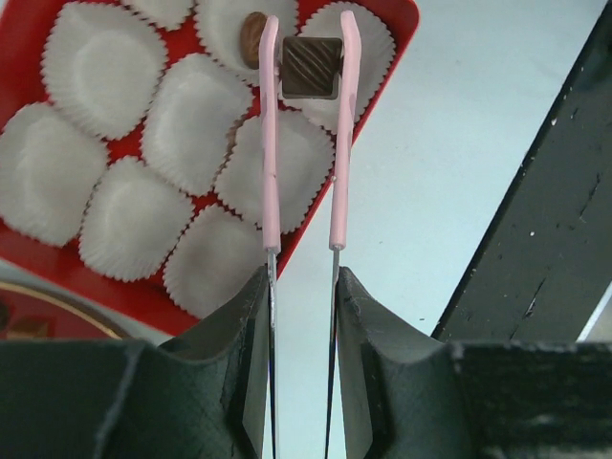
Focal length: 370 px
With the spot at (138, 135) set to zero depth, the spot at (320, 253) sits at 4.2 cm.
The 3D distance between the spot at (17, 133) and the spot at (436, 72) comes to 29.7 cm.
The camera sees the spot at (473, 52) at a depth of 28.1 cm.
The estimated depth of the spot at (123, 56) from the camera is 24.8 cm.
The spot at (337, 17) sits 24.7 cm from the camera.
